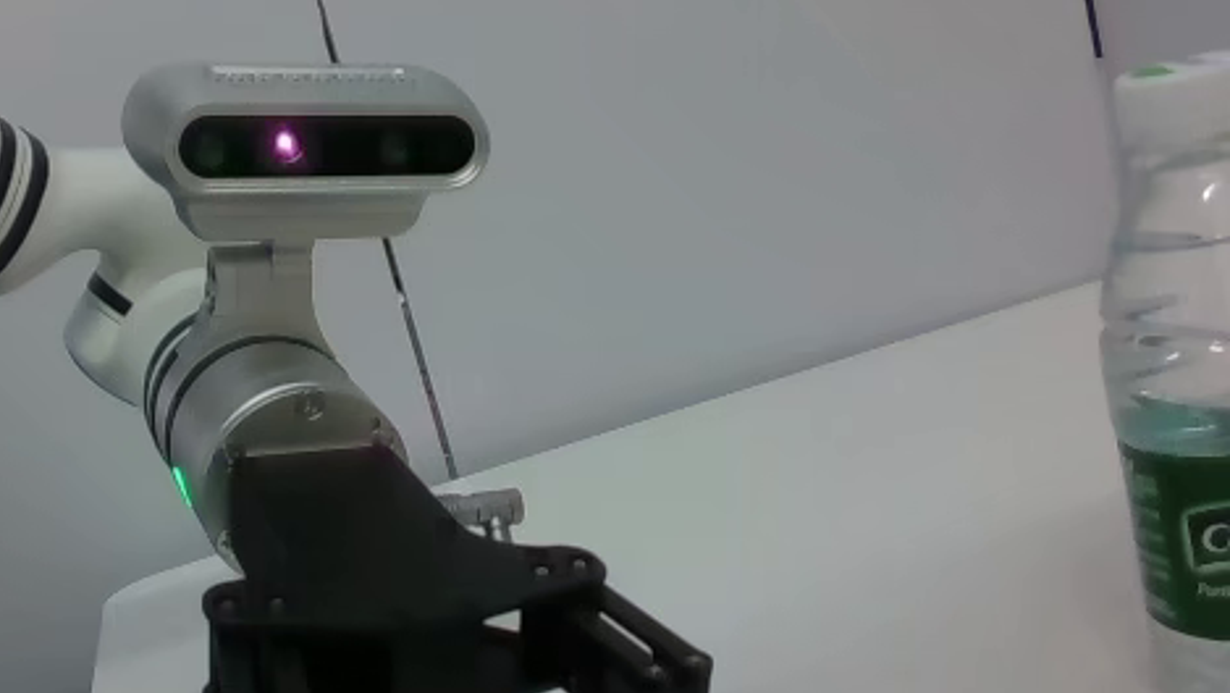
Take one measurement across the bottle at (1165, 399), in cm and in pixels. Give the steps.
Physical size ≈ 17.9 cm
Edges: (1165, 66), (1165, 691)
Size in pixels = 691 - 66 = 625 px
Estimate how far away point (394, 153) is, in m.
0.424
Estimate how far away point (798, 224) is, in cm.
88.0
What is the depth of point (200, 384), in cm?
46.4
